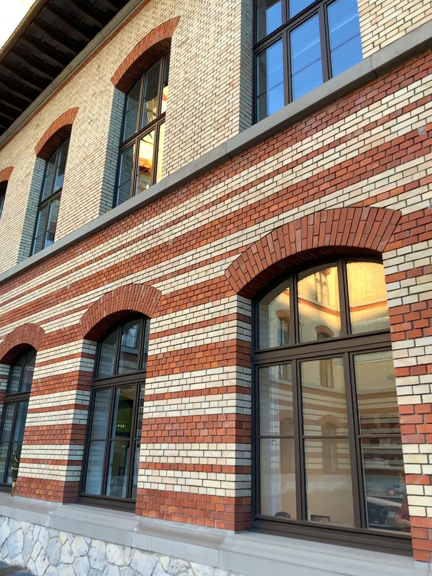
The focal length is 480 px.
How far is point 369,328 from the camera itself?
4.28 meters

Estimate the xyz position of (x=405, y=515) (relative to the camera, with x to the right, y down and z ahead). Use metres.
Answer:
(1.38, 1.69, 3.46)

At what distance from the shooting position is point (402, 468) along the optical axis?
3516 millimetres

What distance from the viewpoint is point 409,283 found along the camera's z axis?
381 centimetres

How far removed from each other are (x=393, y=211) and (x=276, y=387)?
205cm

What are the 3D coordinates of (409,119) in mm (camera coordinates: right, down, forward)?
(1735, -1452, 4258)

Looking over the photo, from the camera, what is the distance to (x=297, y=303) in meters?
4.92

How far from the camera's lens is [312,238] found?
4719 millimetres

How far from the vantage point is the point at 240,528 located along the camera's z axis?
443cm

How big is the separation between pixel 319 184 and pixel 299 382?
199cm

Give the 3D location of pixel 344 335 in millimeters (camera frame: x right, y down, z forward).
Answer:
(1195, 494, 4414)

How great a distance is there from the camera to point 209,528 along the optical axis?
14.9ft

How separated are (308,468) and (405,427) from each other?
4.02 ft

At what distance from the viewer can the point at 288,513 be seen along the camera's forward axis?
4.36 meters

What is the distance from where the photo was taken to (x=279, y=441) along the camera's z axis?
4668 millimetres
